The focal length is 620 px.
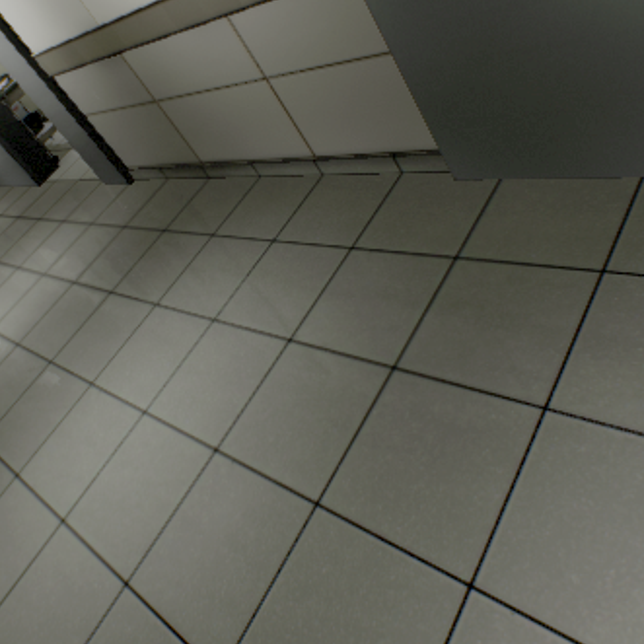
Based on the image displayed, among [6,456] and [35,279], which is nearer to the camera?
[6,456]

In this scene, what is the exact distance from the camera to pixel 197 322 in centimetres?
290

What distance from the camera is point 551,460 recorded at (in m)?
1.75

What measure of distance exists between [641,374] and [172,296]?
2120 mm

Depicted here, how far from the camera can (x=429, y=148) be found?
2676 mm

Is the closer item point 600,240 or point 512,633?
point 512,633

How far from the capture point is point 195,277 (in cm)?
316

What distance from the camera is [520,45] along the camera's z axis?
1.96m

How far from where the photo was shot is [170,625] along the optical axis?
6.44ft

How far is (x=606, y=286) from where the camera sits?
1988mm

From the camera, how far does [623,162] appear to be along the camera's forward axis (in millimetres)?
2161

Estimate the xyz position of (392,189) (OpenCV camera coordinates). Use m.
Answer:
(0.31, -0.62, 2.83)

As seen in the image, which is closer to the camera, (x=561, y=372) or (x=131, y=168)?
(x=561, y=372)

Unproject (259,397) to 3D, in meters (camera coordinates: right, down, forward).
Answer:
(-0.25, 0.26, 2.38)

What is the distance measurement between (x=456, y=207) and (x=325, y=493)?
1.23 m

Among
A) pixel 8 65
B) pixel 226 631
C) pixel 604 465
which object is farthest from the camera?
pixel 8 65

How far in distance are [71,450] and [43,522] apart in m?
0.32

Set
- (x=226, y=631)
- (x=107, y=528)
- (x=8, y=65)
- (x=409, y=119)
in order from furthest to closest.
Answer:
(x=8, y=65) > (x=409, y=119) > (x=107, y=528) > (x=226, y=631)

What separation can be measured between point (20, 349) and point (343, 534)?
2.56 metres

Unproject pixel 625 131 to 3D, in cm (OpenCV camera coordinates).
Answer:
(96, -63, 205)

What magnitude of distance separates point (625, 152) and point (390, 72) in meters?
0.89

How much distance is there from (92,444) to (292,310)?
1035mm

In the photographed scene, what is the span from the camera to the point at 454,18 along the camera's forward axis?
6.51 ft
